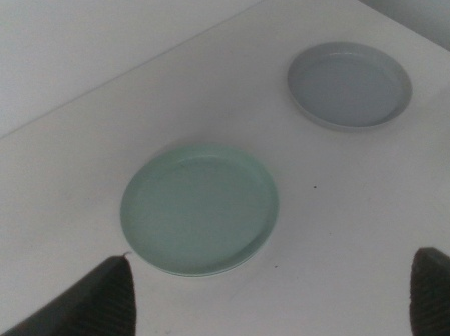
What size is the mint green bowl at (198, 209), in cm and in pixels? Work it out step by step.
Physical size: about 19.0 cm
Edges: (147, 260), (251, 157)
Size in the image = sqrt((251 - 147)^2 + (260 - 157)^2) = 146 px
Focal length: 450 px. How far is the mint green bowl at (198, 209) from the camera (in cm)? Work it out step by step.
Distance = focal length * physical size / size in the image = 450 * 19.0 / 146 = 58.6 cm
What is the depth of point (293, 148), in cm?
63.1
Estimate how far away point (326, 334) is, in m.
0.480
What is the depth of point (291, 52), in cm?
75.0
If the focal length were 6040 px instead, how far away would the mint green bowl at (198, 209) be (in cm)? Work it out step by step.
Distance = focal length * physical size / size in the image = 6040 * 19.0 / 146 = 786.0 cm
